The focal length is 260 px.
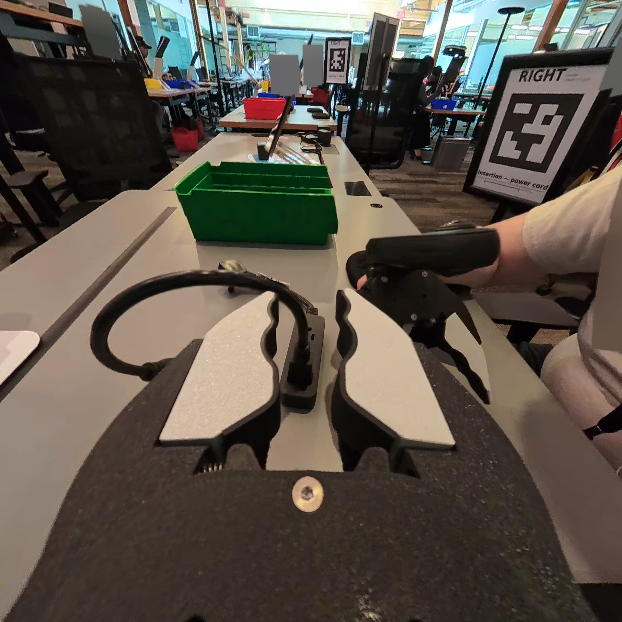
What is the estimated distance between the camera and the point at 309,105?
3451 millimetres

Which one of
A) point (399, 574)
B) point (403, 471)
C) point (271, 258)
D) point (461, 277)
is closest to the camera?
point (399, 574)

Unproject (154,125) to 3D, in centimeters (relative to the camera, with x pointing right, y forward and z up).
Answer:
(-78.4, 130.3, 92.6)

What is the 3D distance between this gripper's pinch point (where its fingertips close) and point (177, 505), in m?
0.109

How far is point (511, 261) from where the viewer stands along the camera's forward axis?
15.11 inches

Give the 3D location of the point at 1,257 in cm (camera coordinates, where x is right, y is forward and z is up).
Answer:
(-201.2, 169.8, 35.1)

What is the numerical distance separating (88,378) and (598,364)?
60.9 centimetres

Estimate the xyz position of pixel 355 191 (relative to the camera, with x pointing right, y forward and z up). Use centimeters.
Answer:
(15.2, 89.7, 41.1)

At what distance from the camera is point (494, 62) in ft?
14.636

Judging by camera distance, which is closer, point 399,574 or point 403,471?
point 399,574

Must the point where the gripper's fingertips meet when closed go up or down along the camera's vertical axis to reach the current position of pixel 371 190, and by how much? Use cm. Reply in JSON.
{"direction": "up", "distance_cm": 41.2}

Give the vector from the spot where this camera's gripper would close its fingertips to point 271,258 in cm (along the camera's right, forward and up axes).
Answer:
(-7.3, 34.2, 8.9)

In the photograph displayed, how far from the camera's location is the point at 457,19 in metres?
4.998

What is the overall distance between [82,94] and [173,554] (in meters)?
1.787

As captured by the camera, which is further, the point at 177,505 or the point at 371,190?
the point at 371,190

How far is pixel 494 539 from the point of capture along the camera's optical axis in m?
0.044

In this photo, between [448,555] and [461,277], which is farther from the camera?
[461,277]

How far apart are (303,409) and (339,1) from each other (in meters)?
7.441

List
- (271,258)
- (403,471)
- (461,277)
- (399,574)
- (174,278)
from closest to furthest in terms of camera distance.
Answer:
(399,574), (403,471), (174,278), (461,277), (271,258)

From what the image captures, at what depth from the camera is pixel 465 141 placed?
142.82 inches

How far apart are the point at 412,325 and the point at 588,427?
29.9cm

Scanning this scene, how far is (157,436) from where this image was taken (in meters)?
0.062

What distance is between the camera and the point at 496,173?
734mm

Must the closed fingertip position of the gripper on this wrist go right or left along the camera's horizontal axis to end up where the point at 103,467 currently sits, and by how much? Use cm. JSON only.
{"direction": "left", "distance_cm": 4.4}

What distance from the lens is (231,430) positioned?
0.064m

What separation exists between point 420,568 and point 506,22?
713.5 centimetres

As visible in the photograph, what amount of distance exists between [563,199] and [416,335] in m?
0.269
